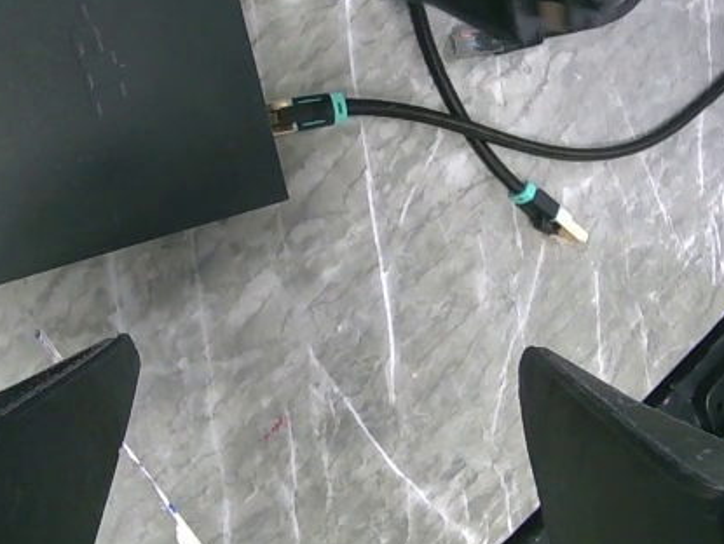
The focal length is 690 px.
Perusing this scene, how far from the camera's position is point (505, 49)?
304mm

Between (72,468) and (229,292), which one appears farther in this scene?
(229,292)

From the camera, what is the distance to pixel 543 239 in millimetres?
331

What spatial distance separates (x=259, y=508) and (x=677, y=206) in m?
0.275

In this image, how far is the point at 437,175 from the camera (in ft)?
0.972

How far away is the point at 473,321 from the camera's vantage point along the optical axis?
1.030 feet

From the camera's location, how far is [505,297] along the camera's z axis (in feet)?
1.056

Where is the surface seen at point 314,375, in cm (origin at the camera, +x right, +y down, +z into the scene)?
(-1.9, 4.2, 27.5)

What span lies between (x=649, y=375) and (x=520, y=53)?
0.193 metres

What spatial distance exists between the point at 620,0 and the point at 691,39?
202 mm

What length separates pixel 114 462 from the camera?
0.452 feet

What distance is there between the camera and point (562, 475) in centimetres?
11.8

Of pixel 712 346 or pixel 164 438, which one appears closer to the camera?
pixel 164 438

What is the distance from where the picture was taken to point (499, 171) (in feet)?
1.013

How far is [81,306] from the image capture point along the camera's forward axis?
0.747 ft

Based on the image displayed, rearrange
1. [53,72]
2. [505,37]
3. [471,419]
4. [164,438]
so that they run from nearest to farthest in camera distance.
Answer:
[53,72]
[505,37]
[164,438]
[471,419]

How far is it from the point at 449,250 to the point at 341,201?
0.191 ft

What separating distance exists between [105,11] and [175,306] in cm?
10.0

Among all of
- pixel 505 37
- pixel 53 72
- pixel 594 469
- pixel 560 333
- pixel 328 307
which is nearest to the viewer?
pixel 594 469

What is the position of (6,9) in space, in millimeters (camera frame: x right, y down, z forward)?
(-99, -73, 187)

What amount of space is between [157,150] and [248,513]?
0.474 feet

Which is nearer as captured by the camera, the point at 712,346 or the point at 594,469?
the point at 594,469

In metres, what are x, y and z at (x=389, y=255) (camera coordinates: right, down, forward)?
(0.012, -0.007, 0.288)
